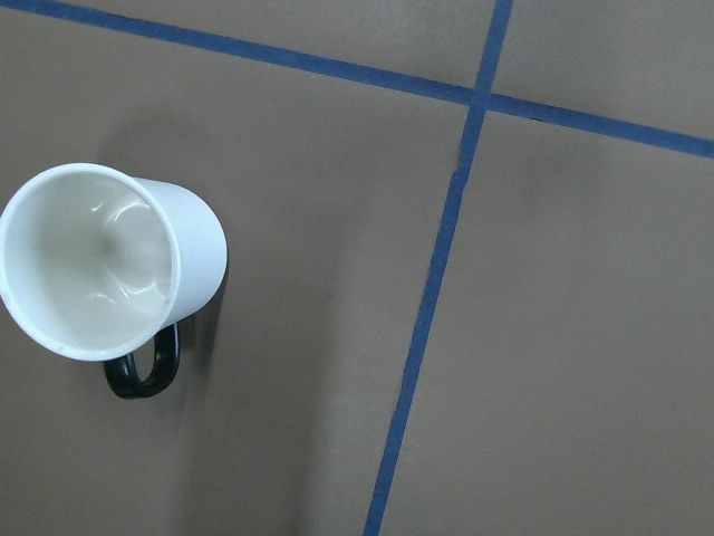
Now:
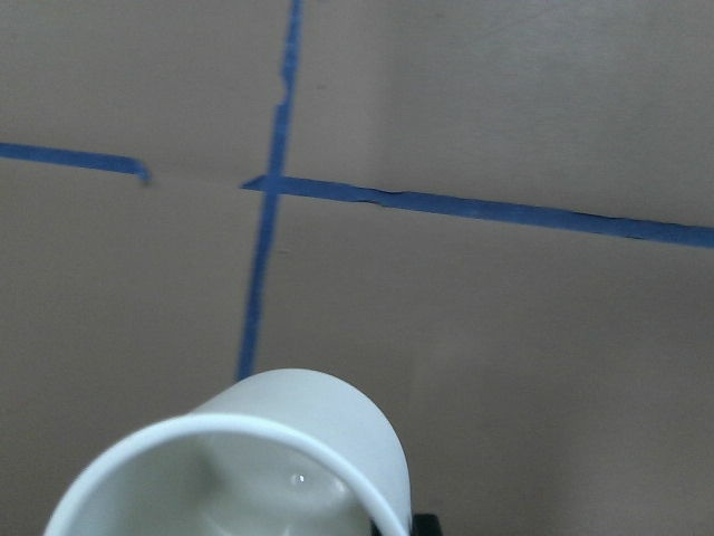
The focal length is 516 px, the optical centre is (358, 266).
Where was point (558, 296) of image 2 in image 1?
[94, 81]
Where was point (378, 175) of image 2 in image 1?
out of view
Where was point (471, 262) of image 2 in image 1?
[31, 51]
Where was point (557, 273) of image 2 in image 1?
[93, 62]
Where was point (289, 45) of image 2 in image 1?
out of view
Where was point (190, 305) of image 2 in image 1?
out of view
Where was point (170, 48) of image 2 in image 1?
out of view
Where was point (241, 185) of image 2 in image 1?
out of view
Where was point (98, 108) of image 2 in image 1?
out of view
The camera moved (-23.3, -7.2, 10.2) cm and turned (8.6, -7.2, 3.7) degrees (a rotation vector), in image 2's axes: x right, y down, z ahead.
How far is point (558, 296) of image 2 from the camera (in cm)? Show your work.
Match in image 1: (94, 81)
Lens distortion: small
Without the rotation = (94, 81) rotated by (-8.6, 7.2, -3.7) degrees = (171, 186)
Shift in x = 171 - 558 = -387 px
Pixels from centre = 171 - 358 = -187 px
Depth = (focal length × move right - pixels from centre × move ahead) / shift = (516 × (-23.3) - (-187) × 10.2) / (-387) = (-12022.8 - (-1907.4)) / (-387) = -10115.4 / (-387) = 26.1 cm
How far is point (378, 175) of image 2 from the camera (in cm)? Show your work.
Match in image 1: out of view, so can't triangulate
Depth ≈ 28.2 cm
